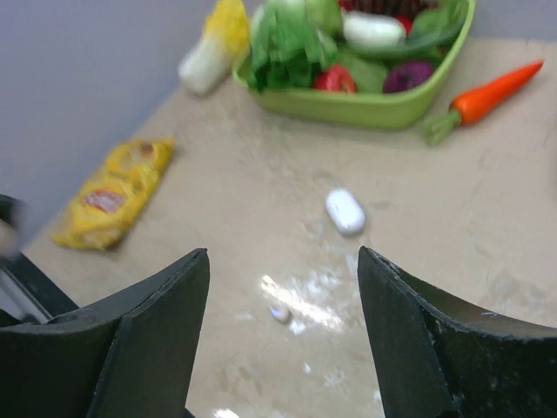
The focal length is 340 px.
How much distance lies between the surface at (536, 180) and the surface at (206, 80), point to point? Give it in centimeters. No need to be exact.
60 centimeters
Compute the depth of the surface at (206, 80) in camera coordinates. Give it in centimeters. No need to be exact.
70 centimeters
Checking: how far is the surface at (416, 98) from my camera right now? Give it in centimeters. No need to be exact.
44 centimeters
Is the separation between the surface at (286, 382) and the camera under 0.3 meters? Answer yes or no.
no
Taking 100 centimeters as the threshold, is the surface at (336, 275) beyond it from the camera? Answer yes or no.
no
